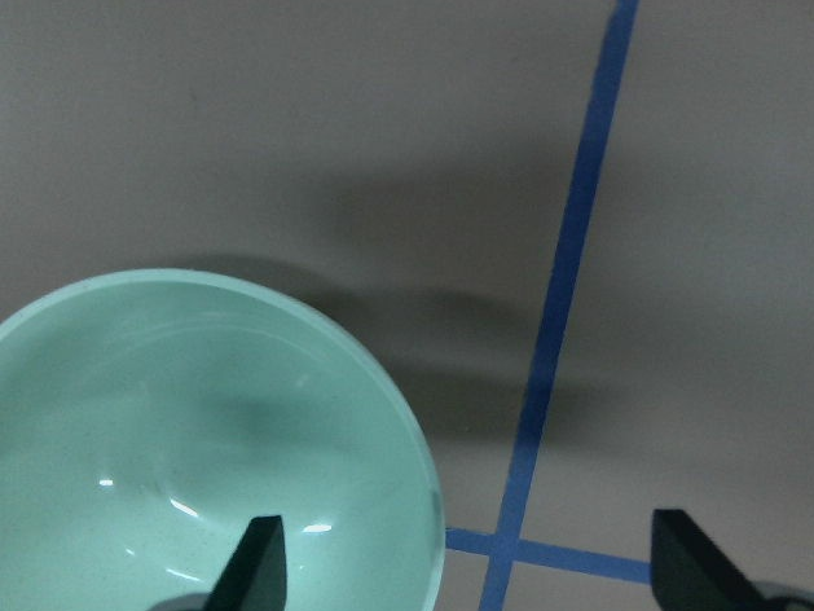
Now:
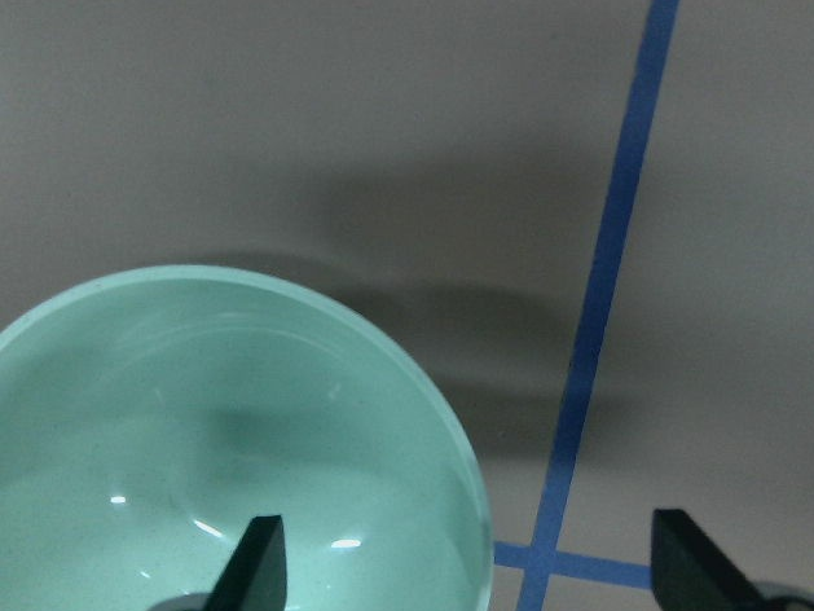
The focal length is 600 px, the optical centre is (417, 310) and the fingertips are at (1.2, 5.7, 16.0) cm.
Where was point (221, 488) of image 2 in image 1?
[204, 474]
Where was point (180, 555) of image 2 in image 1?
[165, 537]
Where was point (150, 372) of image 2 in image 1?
[136, 364]
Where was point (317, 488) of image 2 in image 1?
[293, 476]
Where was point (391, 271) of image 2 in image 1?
[366, 276]
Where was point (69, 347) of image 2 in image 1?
[59, 342]
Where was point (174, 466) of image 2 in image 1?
[159, 452]
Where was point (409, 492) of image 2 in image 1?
[377, 482]
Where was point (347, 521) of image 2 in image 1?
[320, 507]
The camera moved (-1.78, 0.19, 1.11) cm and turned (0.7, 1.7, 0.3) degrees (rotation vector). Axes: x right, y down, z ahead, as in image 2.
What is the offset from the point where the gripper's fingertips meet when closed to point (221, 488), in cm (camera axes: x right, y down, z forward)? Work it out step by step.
Same point in image 1: (204, 474)
Lens distortion: small
Without the rotation = (204, 474) rotated by (-0.7, -1.7, -0.3) degrees = (184, 485)
Disparity in x = 184 - 221 = -37 px
Pixels from centre = 184 - 417 = -233 px
Depth = (focal length × move right - pixels from centre × move ahead) / disparity = (600 × (-1.78) - (-233) × 1.11) / (-37) = (-1068 - (-258.63)) / (-37) = -809.37 / (-37) = 21.9 cm
Right of the camera = (x - centre x) × depth / focal length = (221 - 417) × 21.9 / 600 = -7.2 cm
Down from the camera = (y - centre y) × depth / focal length = (488 - 310) × 21.9 / 600 = 6.5 cm
Offset = (right, down, depth) - fingertips = (-7.2, 6.5, 21.9) - (1.2, 5.7, 16.0) = (-8.4, 0.8, 5.9) cm
Between the fingers? no
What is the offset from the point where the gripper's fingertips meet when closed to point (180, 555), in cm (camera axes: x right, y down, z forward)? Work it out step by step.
Same point in image 1: (165, 537)
Lens distortion: small
Without the rotation = (165, 537) rotated by (-0.7, -1.7, -0.3) degrees = (144, 550)
Disparity in x = 144 - 180 = -36 px
Pixels from centre = 144 - 417 = -273 px
Depth = (focal length × move right - pixels from centre × move ahead) / disparity = (600 × (-1.78) - (-273) × 1.11) / (-36) = (-1068 - (-303.03)) / (-36) = -764.97 / (-36) = 21.2 cm
Right of the camera = (x - centre x) × depth / focal length = (180 - 417) × 21.2 / 600 = -8.4 cm
Down from the camera = (y - centre y) × depth / focal length = (555 - 310) × 21.2 / 600 = 8.7 cm
Offset = (right, down, depth) - fingertips = (-8.4, 8.7, 21.2) - (1.2, 5.7, 16.0) = (-9.6, 3.0, 5.2) cm
Between the fingers? no
